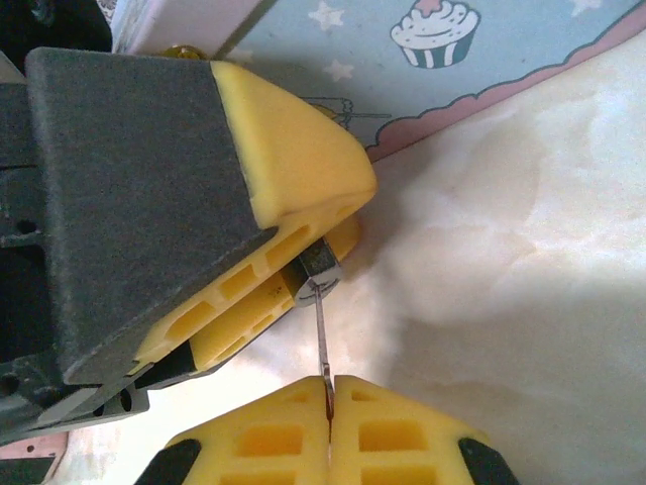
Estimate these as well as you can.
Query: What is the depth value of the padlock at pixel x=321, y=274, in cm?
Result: 10.2
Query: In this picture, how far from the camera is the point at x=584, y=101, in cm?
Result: 8.2
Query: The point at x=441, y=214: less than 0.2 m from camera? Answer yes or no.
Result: Yes.
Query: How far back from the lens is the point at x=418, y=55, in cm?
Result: 8.4
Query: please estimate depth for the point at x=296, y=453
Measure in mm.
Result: 69
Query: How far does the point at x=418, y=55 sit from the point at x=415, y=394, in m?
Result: 0.078
